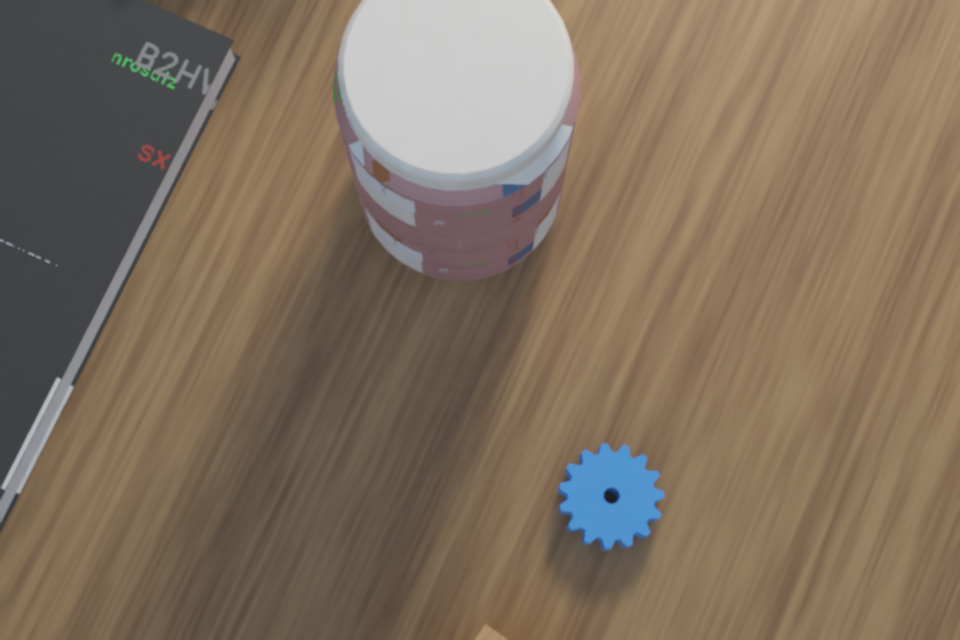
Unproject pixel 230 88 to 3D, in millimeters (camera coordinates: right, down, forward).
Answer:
(-101, -94, 652)

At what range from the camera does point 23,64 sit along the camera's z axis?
633 millimetres

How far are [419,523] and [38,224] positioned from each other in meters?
0.19

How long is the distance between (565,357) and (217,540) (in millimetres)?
152

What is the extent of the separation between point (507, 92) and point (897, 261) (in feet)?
0.70

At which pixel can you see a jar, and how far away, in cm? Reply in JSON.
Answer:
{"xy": [457, 128], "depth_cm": 50.2}

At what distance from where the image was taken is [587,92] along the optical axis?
0.65 meters

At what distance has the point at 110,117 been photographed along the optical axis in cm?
62.9

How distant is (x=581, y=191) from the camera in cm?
64.4

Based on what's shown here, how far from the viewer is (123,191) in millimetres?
623

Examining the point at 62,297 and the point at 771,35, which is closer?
the point at 62,297

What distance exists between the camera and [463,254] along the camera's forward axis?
1.924ft

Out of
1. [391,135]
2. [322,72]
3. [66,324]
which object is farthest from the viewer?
[322,72]

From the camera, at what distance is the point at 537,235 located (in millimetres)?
613

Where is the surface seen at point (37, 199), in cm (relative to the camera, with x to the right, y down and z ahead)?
(-17.1, -4.7, 62.2)

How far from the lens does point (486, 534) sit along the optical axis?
2.031ft

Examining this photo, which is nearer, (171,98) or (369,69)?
(369,69)
